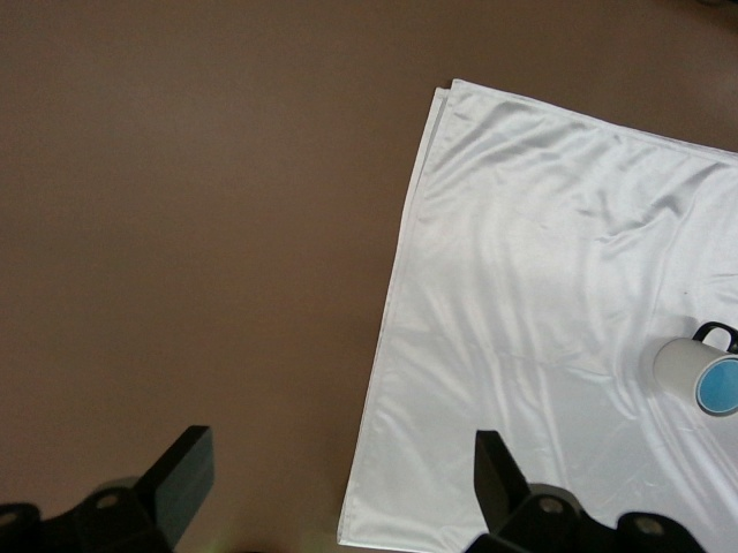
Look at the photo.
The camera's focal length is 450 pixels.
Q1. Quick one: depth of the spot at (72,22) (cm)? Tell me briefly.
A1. 52.8cm from the camera.

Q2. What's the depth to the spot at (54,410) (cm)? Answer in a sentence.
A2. I'd estimate 62.0cm.

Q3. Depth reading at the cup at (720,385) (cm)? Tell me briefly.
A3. Around 62.4cm.

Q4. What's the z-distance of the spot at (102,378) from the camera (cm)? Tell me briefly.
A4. About 61.6cm from the camera.

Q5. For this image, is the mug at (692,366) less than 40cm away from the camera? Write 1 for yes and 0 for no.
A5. 0

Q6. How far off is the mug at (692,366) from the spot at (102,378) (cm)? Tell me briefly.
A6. Roughly 82.1cm.

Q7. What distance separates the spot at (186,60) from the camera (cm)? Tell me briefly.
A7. 54.6cm.

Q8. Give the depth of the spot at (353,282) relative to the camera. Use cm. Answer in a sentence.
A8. Its depth is about 61.8cm.

